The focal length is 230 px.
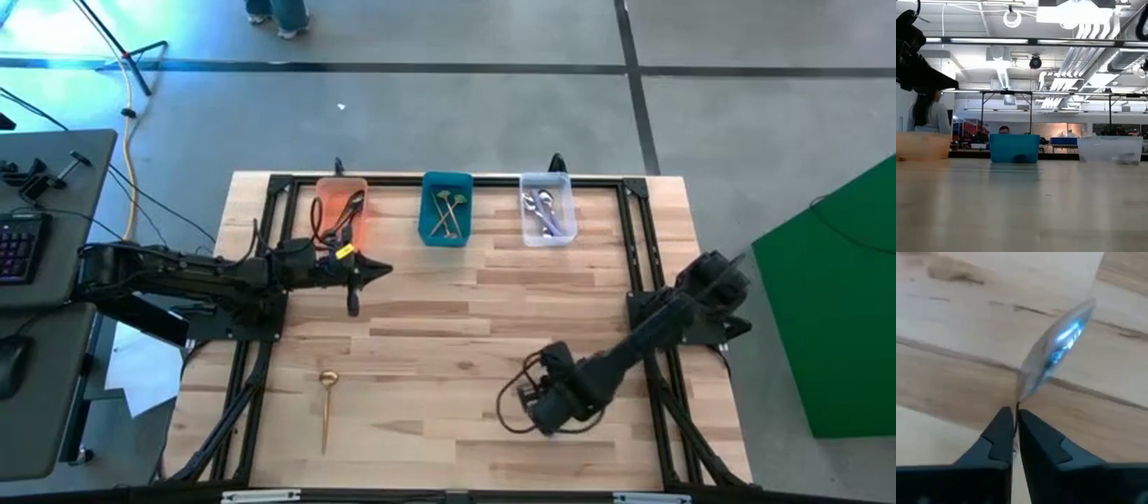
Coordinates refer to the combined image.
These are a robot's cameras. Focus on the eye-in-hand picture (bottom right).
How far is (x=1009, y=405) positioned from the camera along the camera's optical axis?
0.128 meters

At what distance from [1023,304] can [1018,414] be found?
0.058 meters

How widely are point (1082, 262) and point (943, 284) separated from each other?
7.2cm

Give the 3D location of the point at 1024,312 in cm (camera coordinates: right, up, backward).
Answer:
(0.1, 3.4, -12.0)

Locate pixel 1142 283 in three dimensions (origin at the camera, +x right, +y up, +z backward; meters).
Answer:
(0.060, 0.047, -0.120)

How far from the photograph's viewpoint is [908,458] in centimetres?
13.2

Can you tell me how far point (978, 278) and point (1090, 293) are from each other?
0.058m

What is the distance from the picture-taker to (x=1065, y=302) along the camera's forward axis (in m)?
0.120

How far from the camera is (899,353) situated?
121mm

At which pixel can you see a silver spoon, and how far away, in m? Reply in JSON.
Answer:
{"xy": [1057, 346], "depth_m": 0.123}

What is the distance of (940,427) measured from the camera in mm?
129

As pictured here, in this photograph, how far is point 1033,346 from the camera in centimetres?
12.3

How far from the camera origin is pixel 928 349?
121 millimetres

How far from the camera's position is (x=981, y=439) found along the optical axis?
70 mm
